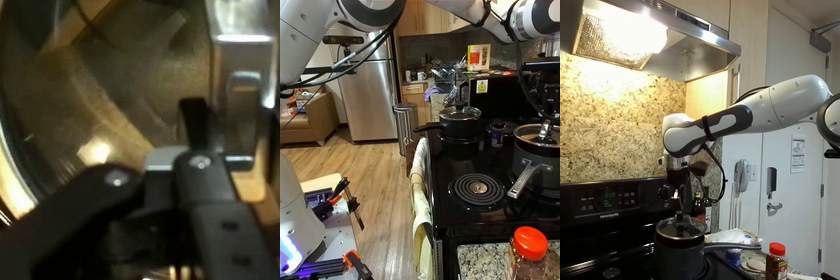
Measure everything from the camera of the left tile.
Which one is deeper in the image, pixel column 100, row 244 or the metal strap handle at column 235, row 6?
I think the metal strap handle at column 235, row 6.
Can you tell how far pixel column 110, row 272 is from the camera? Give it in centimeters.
It's roughly 12.4 cm from the lens.
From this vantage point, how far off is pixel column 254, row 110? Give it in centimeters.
That's 15.8 cm.
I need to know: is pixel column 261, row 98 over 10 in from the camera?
no
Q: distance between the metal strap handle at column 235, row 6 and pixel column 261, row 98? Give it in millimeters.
Around 26 mm.
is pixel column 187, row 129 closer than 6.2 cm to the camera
no
